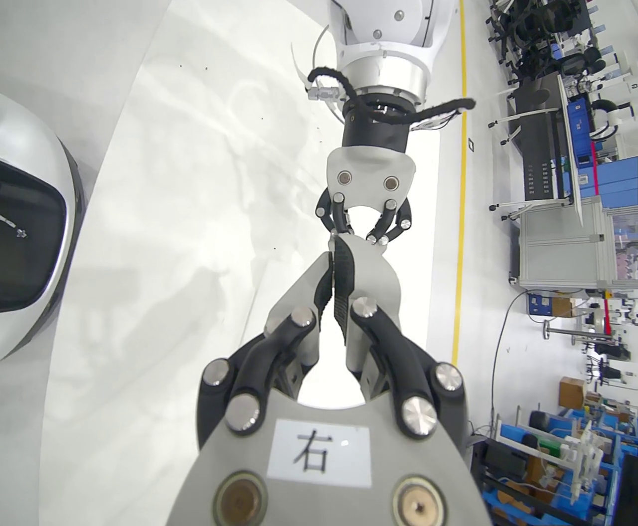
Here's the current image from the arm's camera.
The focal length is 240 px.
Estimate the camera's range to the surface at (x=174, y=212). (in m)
Around 0.277 m.
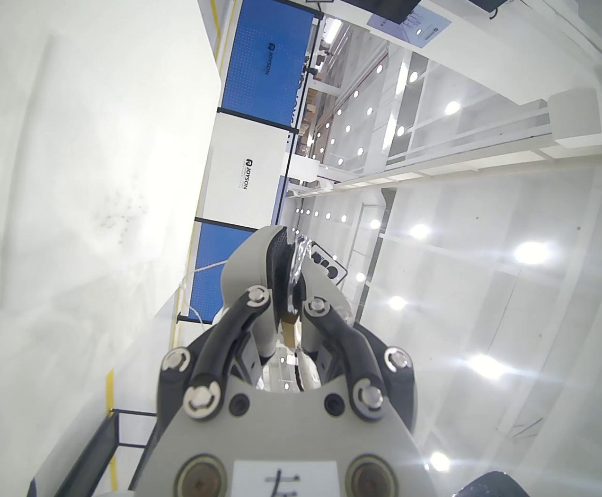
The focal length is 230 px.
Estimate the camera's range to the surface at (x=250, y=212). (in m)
Around 3.177 m.
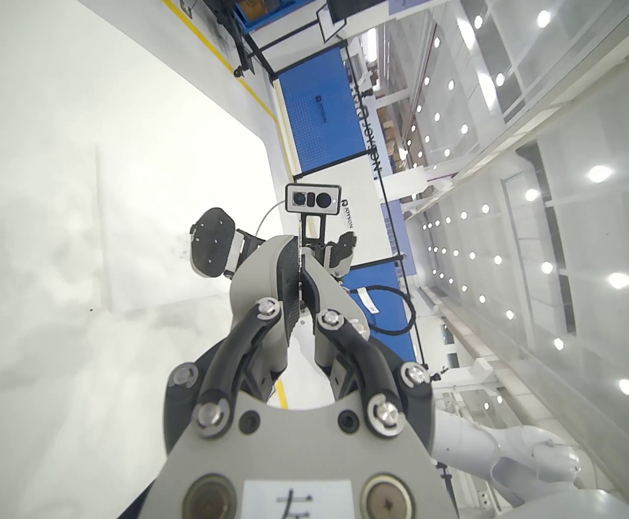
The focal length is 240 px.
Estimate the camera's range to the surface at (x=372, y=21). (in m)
Around 2.651 m.
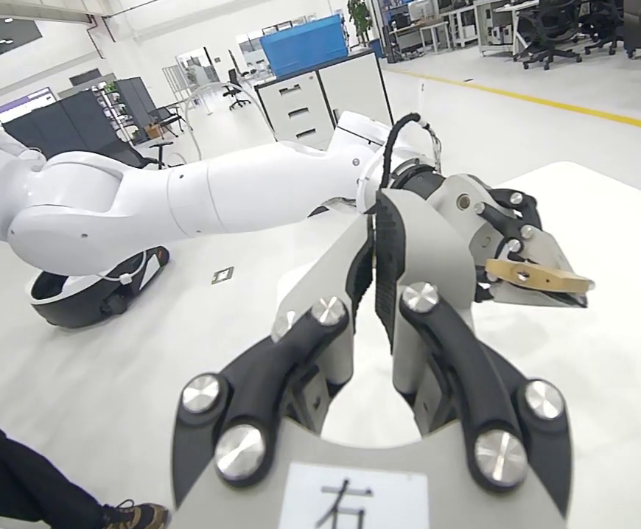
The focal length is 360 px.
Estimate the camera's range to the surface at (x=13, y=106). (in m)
Around 5.779 m.
